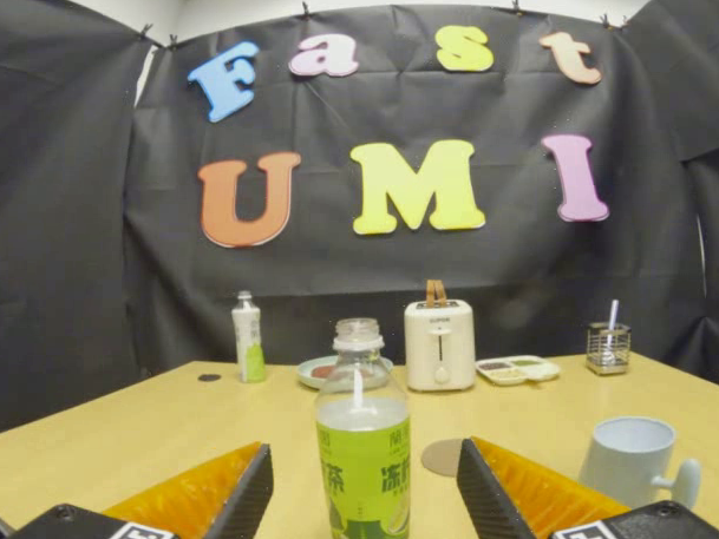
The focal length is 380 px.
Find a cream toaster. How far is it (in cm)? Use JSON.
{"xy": [439, 343], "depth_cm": 64.3}
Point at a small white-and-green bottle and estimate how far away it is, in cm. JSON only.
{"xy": [249, 339], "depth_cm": 76.5}
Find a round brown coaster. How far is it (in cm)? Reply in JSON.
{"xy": [442, 457], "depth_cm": 39.4}
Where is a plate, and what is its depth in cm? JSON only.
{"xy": [308, 379], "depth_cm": 72.4}
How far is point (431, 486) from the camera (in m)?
0.332
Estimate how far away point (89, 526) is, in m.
0.059
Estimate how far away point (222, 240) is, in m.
0.999
